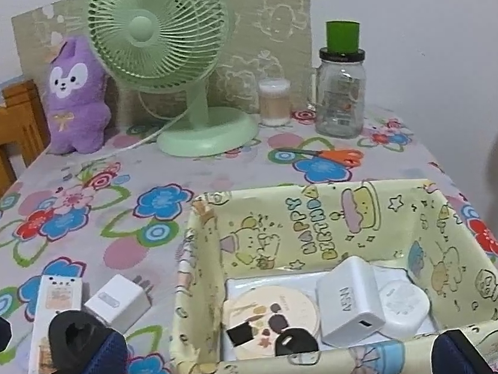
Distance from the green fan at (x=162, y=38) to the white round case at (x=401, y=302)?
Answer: 40.4 cm
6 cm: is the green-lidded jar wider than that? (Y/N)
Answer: Y
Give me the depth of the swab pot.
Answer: 60.7 cm
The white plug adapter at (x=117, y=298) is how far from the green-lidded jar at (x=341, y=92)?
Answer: 43.3 cm
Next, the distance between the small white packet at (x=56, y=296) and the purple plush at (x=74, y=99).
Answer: 41.1 cm
